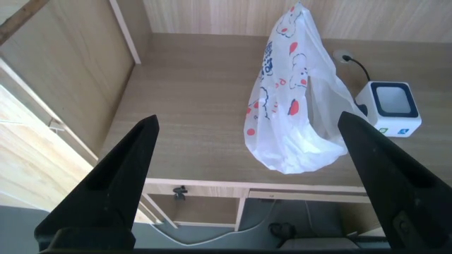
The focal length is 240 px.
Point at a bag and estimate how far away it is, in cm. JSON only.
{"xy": [300, 99], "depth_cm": 40.0}
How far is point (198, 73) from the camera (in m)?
0.629
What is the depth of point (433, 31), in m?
0.688
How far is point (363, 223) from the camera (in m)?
0.937
